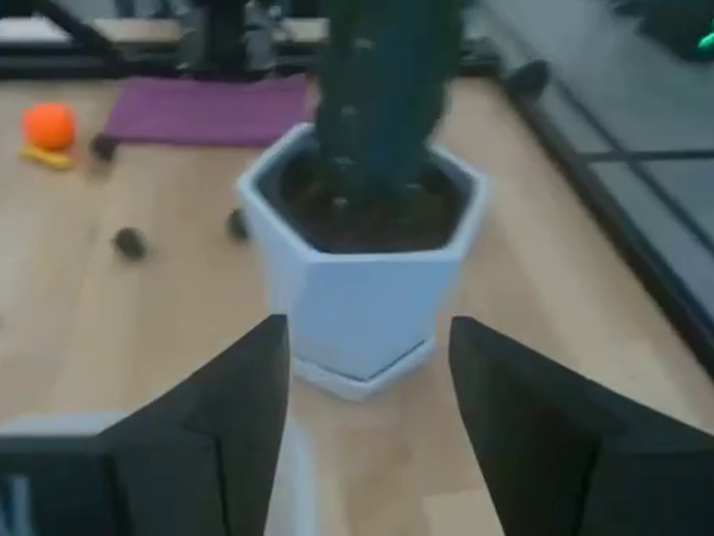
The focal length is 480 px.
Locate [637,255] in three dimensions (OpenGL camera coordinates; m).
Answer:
(0.243, 0.011, -0.445)

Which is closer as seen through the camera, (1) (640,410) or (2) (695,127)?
(1) (640,410)

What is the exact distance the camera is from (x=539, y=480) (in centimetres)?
7.3

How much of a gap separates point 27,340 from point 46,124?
0.764 ft

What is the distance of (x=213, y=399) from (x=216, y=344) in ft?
0.97

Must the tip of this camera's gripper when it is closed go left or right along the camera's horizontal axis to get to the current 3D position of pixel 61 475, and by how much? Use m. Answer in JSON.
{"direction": "left", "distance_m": 0.023}

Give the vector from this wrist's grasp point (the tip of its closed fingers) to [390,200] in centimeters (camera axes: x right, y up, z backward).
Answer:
(1.6, 5.4, -14.9)

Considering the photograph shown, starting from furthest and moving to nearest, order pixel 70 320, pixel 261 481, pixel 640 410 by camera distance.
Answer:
pixel 70 320 → pixel 261 481 → pixel 640 410

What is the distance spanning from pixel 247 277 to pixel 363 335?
0.485 ft

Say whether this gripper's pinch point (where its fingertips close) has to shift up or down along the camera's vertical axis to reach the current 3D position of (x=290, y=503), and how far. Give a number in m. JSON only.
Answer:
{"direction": "down", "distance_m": 0.120}

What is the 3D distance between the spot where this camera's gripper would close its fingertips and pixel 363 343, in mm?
183

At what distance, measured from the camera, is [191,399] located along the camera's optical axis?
0.07 meters

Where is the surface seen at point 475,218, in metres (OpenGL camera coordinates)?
(0.061, 0.026, -0.263)

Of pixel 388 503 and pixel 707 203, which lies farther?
pixel 707 203

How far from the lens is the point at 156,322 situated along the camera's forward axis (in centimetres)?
35.4

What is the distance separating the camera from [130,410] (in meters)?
0.31

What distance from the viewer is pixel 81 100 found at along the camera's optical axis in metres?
0.54

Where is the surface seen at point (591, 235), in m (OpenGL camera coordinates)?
(0.219, 0.030, -0.479)

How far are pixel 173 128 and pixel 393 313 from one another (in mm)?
362

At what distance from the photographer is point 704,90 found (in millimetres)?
2505

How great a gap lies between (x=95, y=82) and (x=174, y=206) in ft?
0.84

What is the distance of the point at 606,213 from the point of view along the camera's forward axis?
18.87 inches

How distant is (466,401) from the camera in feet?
0.32

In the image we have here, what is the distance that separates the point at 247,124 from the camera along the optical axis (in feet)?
1.72

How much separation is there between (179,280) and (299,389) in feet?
0.45

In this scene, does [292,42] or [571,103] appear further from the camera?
[571,103]

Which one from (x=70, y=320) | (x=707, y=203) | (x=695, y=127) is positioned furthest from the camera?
(x=695, y=127)
